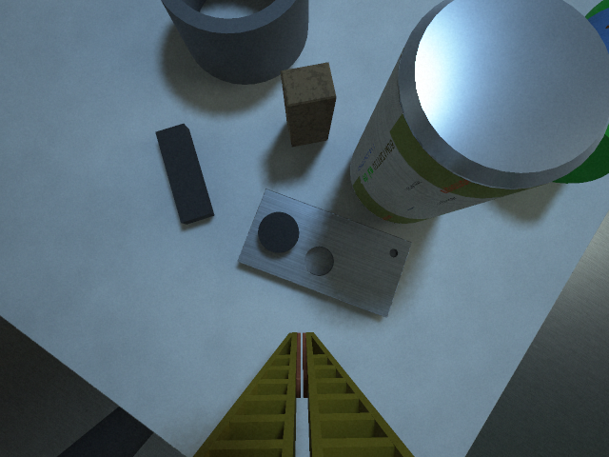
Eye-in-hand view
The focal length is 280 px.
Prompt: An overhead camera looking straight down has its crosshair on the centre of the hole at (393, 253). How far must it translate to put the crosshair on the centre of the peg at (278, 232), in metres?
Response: 0.078 m

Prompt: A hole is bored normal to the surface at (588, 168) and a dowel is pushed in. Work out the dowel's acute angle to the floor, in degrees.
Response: 0°

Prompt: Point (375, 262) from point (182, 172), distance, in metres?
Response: 0.145 m

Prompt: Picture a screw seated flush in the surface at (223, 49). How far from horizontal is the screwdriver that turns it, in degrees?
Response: 0°

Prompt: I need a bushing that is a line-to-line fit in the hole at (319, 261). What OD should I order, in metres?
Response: 0.020 m

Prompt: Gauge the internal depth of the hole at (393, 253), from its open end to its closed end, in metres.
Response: 0.004 m

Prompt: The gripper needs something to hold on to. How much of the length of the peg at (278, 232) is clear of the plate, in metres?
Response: 0.008 m

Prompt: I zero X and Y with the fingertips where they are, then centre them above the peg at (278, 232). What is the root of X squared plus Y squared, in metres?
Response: 0.063 m

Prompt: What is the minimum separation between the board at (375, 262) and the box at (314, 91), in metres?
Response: 0.037 m

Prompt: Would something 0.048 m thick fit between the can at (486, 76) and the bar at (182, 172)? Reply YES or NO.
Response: YES

